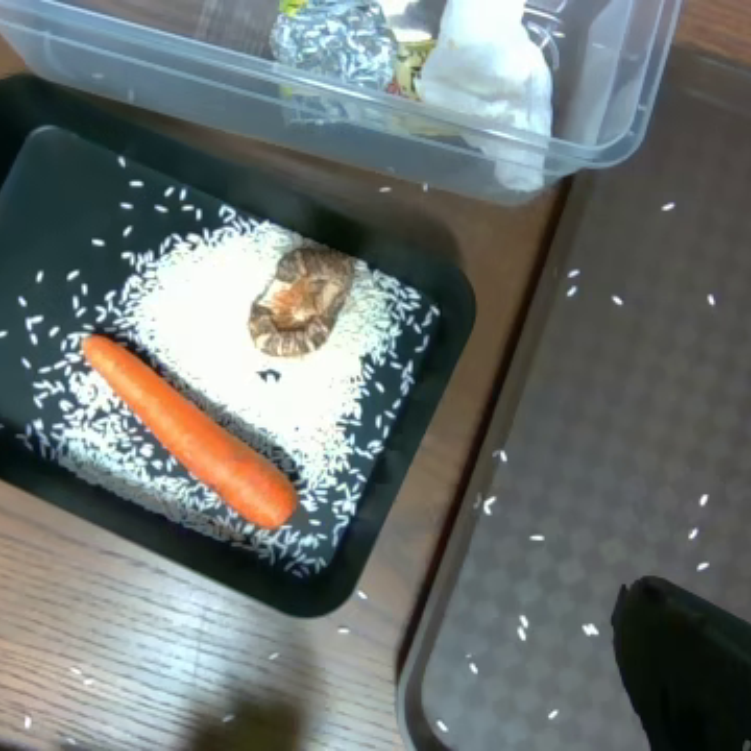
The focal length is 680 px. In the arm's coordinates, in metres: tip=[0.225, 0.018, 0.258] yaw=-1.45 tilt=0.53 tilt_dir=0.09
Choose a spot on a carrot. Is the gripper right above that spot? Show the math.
Carrot: at (220, 459)
Spot straight below the gripper: (286, 480)
Error right in the image ≈ -0.034 m
Error up in the image ≈ 0.011 m
Image right, in the arm's axes = (cos(yaw), sin(yaw)) = (cos(-1.45), sin(-1.45)) = (0.121, -0.993)
Image up, in the arm's axes = (-sin(yaw), cos(yaw)) = (0.993, 0.121)
Move = error right * image right + error up * image up = -0.034 * (0.121, -0.993) + 0.011 * (0.993, 0.121) = (0.007, 0.035) m
Target = tip + move = (0.225, 0.018) + (0.007, 0.035) = (0.232, 0.053) m
Length of the move = sqrt(0.007^2 + 0.035^2) = 0.036 m
Lined up (within 0.02 m)? 0.036 >= 0.02, so no
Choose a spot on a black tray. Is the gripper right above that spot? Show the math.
Black tray: at (26, 107)
Spot straight below the gripper: (286, 480)
Error right in the image ≈ -0.142 m
Error up in the image ≈ 0.198 m
Image right, in the arm's axes = (cos(yaw), sin(yaw)) = (cos(-1.45), sin(-1.45)) = (0.121, -0.993)
Image up, in the arm's axes = (-sin(yaw), cos(yaw)) = (0.993, 0.121)
Move = error right * image right + error up * image up = -0.142 * (0.121, -0.993) + 0.198 * (0.993, 0.121) = (0.179, 0.165) m
Target = tip + move = (0.225, 0.018) + (0.179, 0.165) = (0.404, 0.183) m
Length of the move = sqrt(0.179^2 + 0.165^2) = 0.243 m
Lined up (within 0.02 m)? 0.243 >= 0.02, so no
